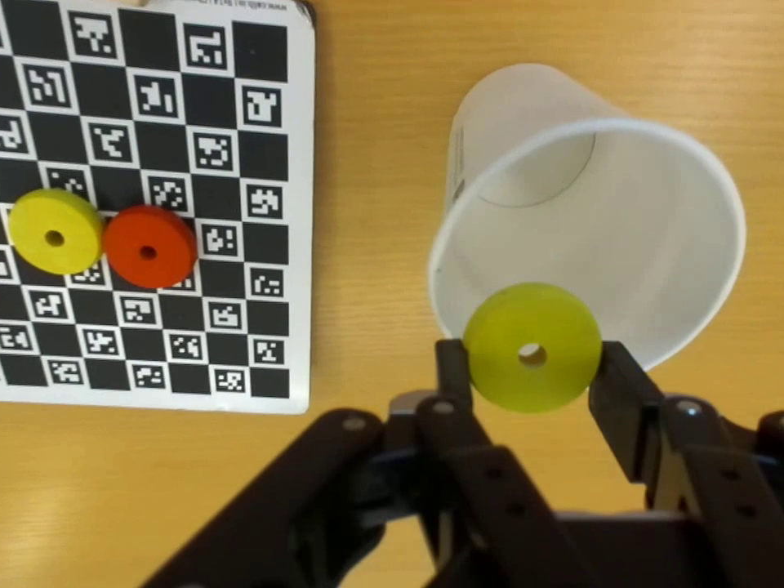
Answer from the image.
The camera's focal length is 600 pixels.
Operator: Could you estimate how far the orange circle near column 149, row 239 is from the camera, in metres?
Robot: 0.252 metres
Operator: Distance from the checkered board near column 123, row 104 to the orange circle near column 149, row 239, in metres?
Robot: 0.054 metres
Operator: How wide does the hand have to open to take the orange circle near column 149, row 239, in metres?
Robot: 0.037 metres
